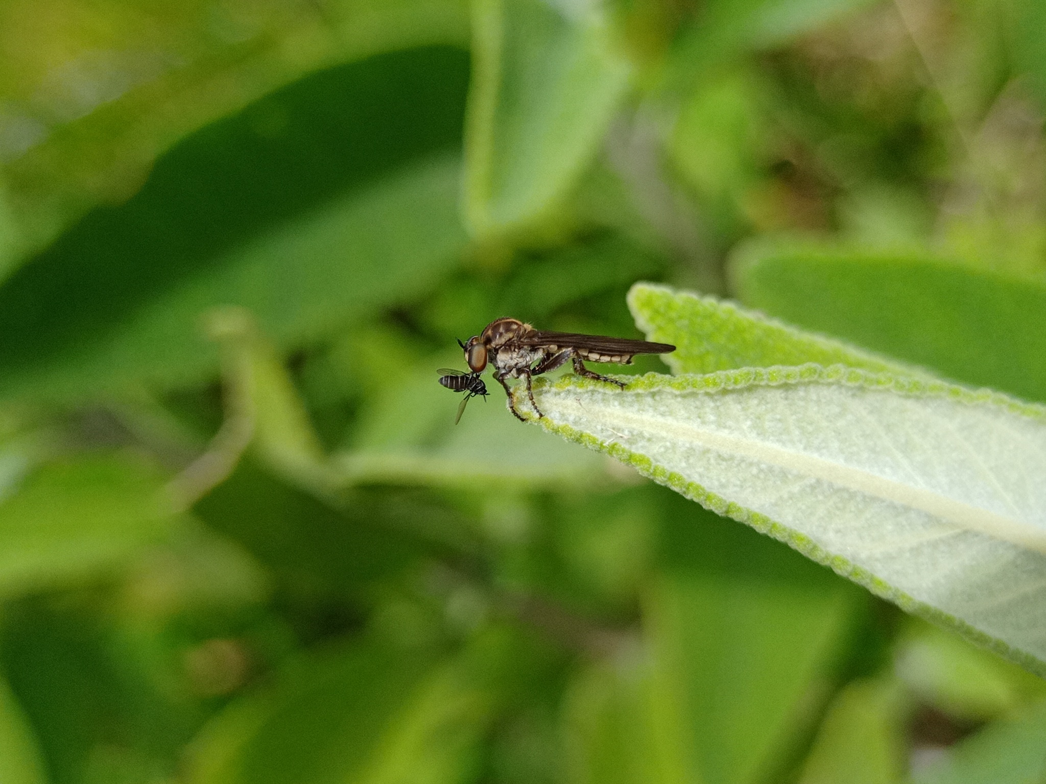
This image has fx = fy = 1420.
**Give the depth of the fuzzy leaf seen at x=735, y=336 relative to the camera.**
0.070 metres

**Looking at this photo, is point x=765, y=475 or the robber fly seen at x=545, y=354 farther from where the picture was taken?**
the robber fly seen at x=545, y=354

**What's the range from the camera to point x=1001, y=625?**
0.068 metres

